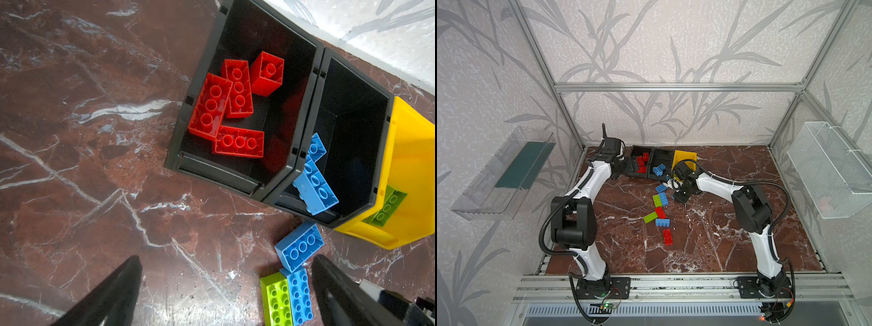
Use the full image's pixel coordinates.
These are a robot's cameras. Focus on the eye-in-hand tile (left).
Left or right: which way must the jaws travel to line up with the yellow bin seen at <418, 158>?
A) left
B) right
B
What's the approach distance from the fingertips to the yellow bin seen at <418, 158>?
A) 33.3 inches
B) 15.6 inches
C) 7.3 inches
C
